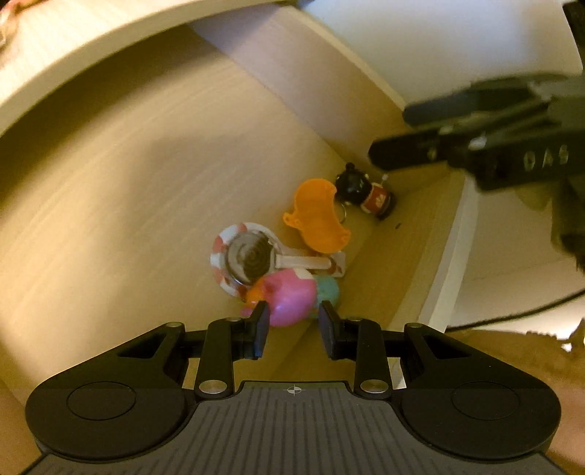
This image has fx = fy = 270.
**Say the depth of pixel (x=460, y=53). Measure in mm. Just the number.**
169

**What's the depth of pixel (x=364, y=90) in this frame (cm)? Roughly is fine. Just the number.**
20

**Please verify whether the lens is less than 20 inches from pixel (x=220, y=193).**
yes

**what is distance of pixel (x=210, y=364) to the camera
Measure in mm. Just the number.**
71

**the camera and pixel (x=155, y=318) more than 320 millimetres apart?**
no

